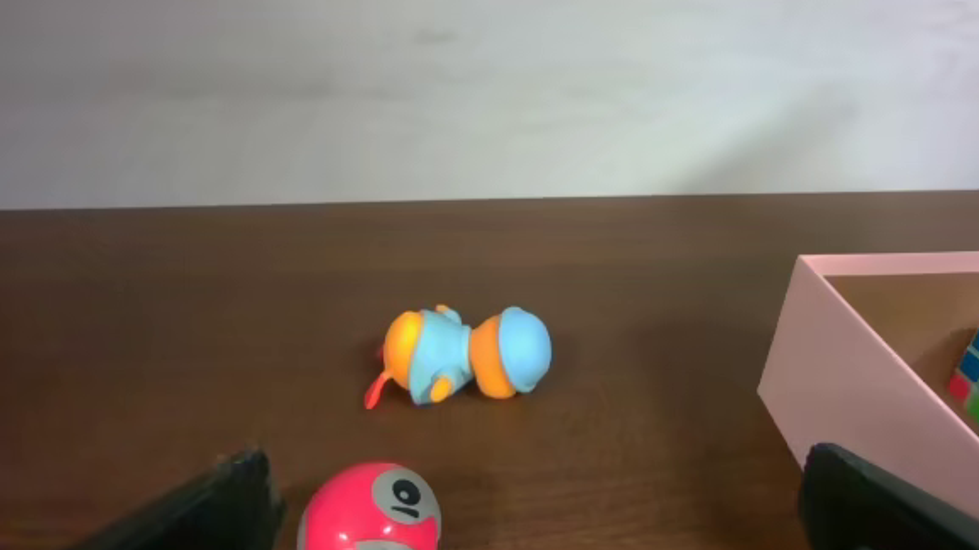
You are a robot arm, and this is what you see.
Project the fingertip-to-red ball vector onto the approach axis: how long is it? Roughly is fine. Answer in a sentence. Measured along the approach axis, the fingertips are short of the red ball by 80 mm.
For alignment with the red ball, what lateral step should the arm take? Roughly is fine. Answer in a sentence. The lateral offset of the red ball from the gripper fingertips is 67 mm to the left.
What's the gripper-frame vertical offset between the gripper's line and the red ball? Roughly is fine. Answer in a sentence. The TCP, moving up or down in the tool frame to center on the red ball, needs to go 105 mm down.
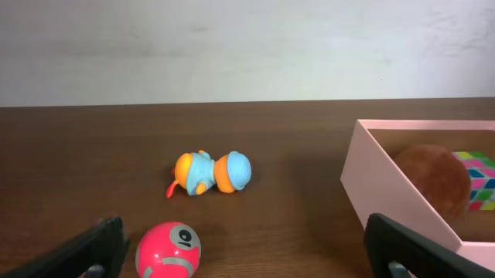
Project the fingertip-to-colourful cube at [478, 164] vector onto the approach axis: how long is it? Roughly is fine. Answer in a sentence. Measured along the approach axis, the fingertips are short of the colourful cube at [478, 164] by 206 mm.
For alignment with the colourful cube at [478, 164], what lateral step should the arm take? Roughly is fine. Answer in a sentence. The lateral offset of the colourful cube at [478, 164] from the gripper fingertips is 300 mm to the right.
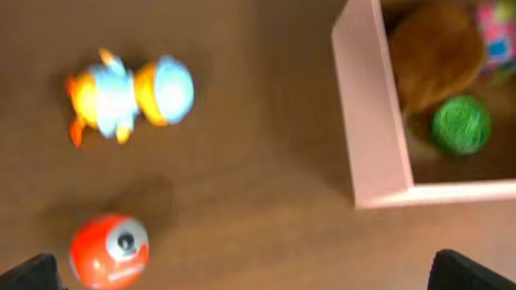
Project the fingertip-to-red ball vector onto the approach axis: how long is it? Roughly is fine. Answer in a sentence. Measured along the approach axis, the fingertips are short of the red ball by 147 mm.
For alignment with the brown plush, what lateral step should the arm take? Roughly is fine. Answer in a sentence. The lateral offset of the brown plush from the gripper fingertips is 164 mm to the right.
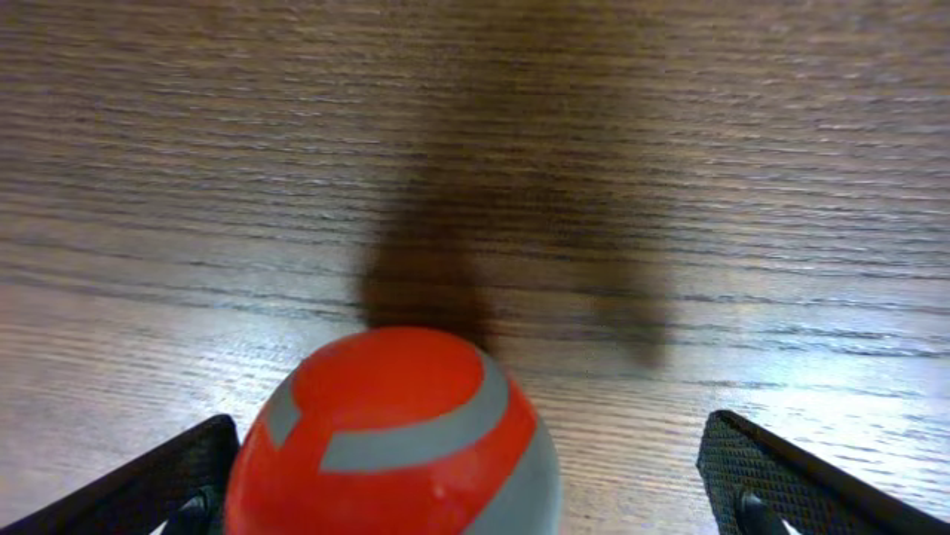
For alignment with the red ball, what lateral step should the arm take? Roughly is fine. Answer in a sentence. The lateral offset of the red ball from the gripper fingertips is 10 mm to the left.
